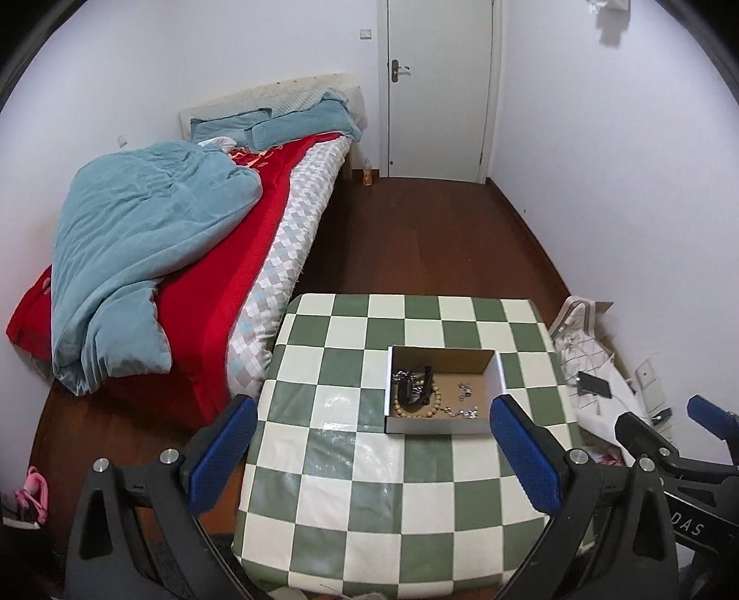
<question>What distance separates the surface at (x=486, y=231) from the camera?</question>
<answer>164.5cm</answer>
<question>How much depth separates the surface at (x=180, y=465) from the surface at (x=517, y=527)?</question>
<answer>22.6cm</answer>
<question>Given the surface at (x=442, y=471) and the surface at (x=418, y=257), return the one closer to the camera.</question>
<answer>The surface at (x=442, y=471)</answer>
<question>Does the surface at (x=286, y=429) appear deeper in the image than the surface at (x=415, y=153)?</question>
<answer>No</answer>
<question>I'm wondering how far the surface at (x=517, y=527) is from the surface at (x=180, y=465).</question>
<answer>44.9cm</answer>
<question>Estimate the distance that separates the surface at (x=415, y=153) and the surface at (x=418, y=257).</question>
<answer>119.3cm</answer>
